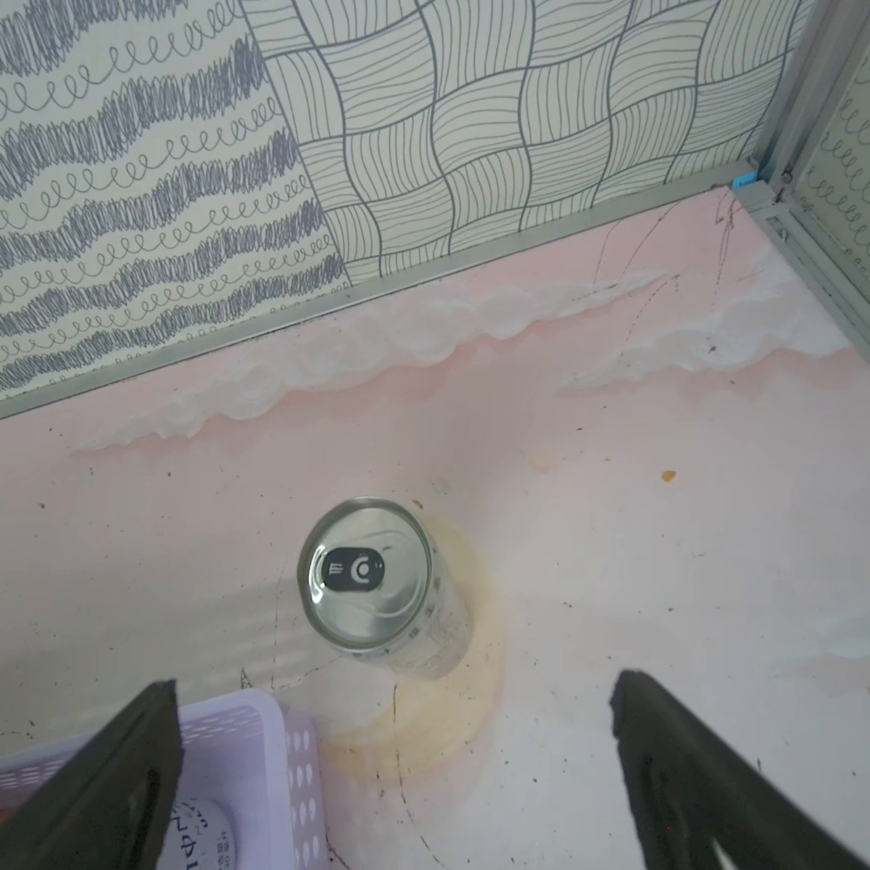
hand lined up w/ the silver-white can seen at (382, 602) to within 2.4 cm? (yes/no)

No

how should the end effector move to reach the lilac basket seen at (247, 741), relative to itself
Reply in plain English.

Roughly 9.1 cm left, 20.7 cm down and 12.3 cm forward.

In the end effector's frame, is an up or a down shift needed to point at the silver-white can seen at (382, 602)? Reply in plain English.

In the end effector's frame, the vertical direction toward the silver-white can seen at (382, 602) is down.

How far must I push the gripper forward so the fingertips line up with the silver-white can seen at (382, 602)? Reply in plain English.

Close to 7.1 cm.

